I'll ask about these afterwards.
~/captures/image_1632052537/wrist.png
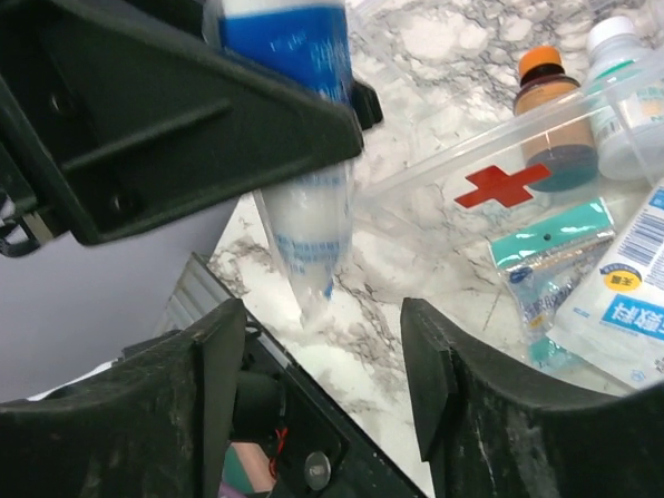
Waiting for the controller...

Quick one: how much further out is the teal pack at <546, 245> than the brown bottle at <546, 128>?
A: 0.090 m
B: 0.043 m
A

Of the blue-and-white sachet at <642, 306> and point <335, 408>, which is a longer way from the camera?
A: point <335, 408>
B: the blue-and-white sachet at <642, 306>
A

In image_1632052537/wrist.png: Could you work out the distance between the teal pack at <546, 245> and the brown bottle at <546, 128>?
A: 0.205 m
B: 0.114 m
B

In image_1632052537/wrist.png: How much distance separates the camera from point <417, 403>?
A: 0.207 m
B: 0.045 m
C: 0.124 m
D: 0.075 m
C

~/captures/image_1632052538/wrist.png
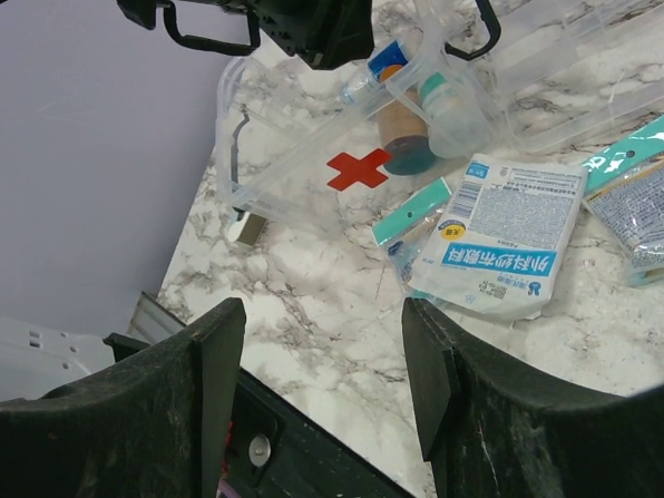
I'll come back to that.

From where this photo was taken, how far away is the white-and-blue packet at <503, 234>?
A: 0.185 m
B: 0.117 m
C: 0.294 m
C

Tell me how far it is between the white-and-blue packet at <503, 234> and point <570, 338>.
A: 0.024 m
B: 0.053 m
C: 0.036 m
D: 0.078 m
D

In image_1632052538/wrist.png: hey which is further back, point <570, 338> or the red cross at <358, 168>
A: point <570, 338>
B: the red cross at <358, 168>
B

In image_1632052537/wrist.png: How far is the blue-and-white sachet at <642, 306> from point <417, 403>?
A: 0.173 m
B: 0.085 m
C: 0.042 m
A

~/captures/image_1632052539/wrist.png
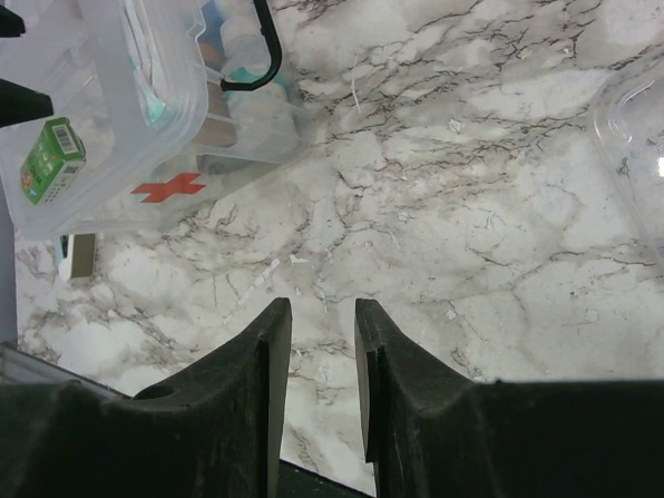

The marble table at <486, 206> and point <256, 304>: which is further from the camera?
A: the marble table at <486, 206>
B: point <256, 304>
B

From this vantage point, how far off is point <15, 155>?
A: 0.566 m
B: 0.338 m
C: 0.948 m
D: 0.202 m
B

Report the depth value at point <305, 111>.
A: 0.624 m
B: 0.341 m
B

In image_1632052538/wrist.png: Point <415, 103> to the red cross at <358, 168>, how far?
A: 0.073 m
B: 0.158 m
A

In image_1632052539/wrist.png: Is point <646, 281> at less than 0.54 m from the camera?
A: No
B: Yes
B

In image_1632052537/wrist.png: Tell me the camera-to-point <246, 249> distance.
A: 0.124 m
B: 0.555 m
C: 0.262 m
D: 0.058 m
B

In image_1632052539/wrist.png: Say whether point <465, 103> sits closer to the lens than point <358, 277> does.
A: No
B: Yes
B

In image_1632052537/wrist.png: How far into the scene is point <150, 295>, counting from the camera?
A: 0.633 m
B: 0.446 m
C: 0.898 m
A

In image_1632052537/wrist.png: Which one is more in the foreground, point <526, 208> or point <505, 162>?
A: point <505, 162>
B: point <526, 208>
A

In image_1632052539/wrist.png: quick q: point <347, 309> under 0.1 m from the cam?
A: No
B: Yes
A

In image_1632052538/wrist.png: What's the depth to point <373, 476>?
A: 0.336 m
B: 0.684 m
A

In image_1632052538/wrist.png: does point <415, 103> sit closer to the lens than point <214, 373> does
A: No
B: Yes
A

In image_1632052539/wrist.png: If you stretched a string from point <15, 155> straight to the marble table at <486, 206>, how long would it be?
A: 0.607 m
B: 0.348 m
B

